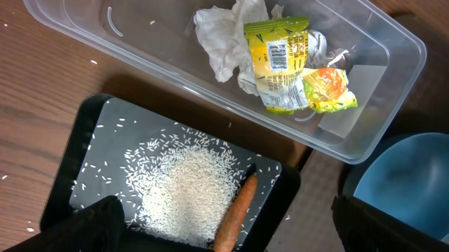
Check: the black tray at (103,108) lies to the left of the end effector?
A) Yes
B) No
A) Yes
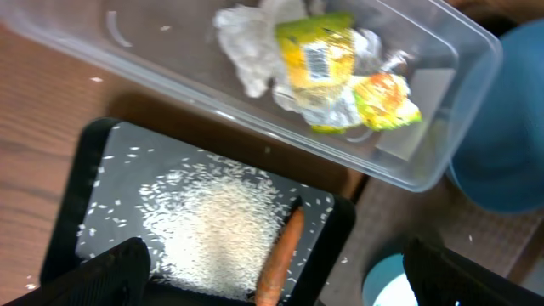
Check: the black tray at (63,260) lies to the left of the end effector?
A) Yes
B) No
A) Yes
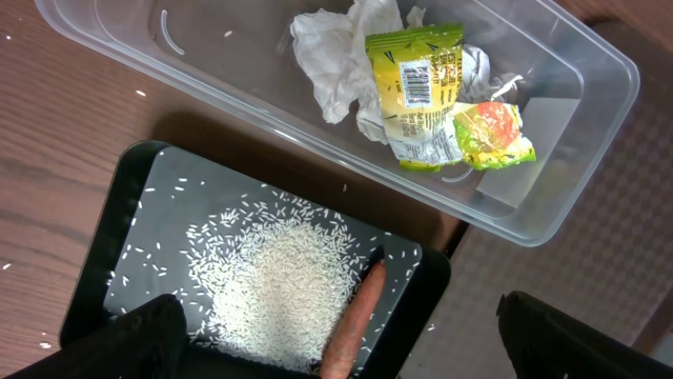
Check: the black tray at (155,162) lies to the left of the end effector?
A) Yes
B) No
A) Yes
